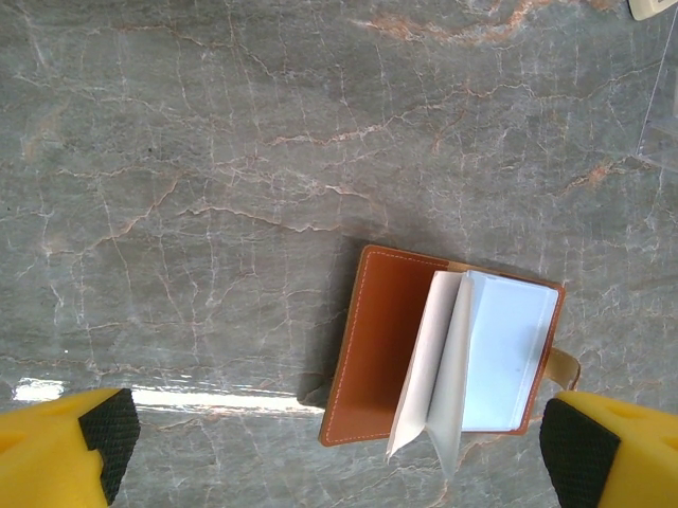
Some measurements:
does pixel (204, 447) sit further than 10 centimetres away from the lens Yep.
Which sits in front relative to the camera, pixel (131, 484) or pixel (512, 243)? pixel (131, 484)
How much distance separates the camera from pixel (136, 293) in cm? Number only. 18.5
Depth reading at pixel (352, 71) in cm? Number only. 20.0
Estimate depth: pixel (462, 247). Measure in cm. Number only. 24.2
